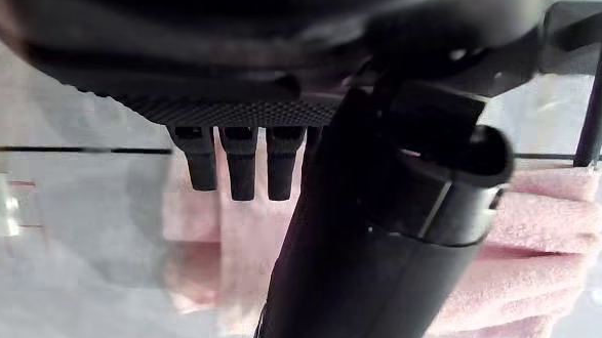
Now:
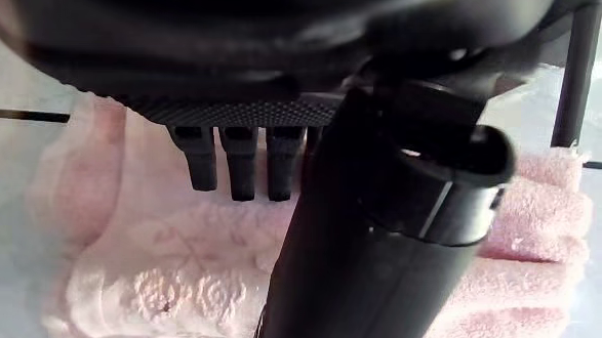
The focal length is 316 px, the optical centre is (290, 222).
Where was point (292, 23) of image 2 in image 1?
on the gripper
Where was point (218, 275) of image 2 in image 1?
hidden
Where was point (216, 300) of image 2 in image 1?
hidden
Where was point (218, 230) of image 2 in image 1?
hidden
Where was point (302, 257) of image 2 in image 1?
on the gripper
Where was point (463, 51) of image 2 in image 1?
on the gripper
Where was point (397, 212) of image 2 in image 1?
on the gripper
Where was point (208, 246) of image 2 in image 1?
hidden
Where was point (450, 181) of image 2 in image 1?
on the gripper
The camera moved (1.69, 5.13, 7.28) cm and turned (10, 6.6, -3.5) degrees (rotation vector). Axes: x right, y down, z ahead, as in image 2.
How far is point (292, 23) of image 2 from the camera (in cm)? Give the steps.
In image 1: it moves with the camera, so can't triangulate
Estimated depth ~ 4.2 cm
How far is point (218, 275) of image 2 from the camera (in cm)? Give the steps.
In image 1: hidden, so can't triangulate
Estimated depth ~ 18.7 cm
